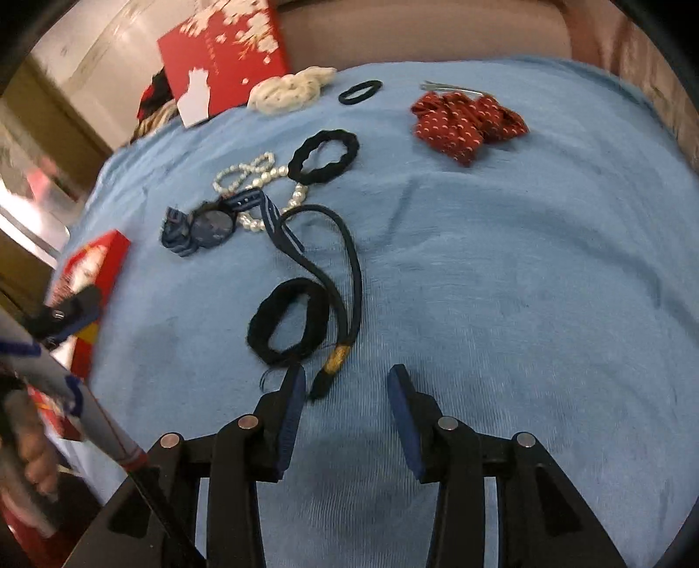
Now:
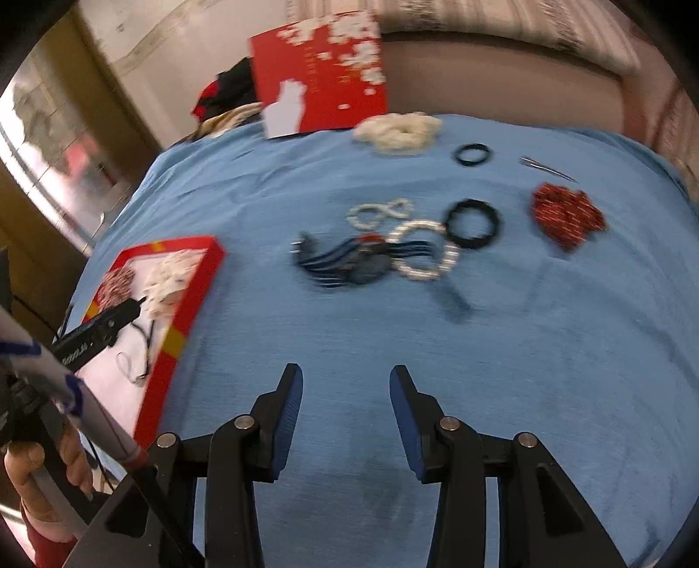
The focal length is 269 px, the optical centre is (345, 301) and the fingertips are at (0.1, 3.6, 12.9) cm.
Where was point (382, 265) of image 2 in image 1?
[221, 223]
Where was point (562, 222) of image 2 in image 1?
[446, 128]
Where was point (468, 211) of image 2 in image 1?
[324, 145]
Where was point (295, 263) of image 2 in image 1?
[162, 239]
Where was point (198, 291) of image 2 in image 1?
[105, 281]
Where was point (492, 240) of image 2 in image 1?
[346, 169]
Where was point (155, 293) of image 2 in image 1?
[75, 290]
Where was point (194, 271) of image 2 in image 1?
[101, 264]
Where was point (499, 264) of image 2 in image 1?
[351, 193]
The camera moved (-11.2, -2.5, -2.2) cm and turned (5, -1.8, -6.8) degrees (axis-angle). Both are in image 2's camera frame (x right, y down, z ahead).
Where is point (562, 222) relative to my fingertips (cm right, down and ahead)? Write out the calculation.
In image 1: (446, 128)
Lens distortion: too large to triangulate
Depth ≈ 18.1 cm
Right of the camera ≈ 20.2 cm
Down from the camera ≈ -7.3 cm
Offset = (right, down, depth) − fingertips = (20.2, -7.3, 18.1) − (0.1, 3.6, 12.9) = (20.1, -10.9, 5.2) cm
If I closed now, would that point be between the fingertips? no
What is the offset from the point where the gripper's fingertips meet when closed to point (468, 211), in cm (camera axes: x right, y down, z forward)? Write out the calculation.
In image 1: (324, 145)
Lens distortion: too large to triangulate
Depth ≈ 22.8 cm
Right of the camera ≈ 11.8 cm
Down from the camera ≈ -8.6 cm
Offset = (right, down, depth) − fingertips = (11.8, -8.6, 22.8) − (0.1, 3.6, 12.9) = (11.7, -12.2, 9.9) cm
If I closed now, would that point be between the fingertips? no
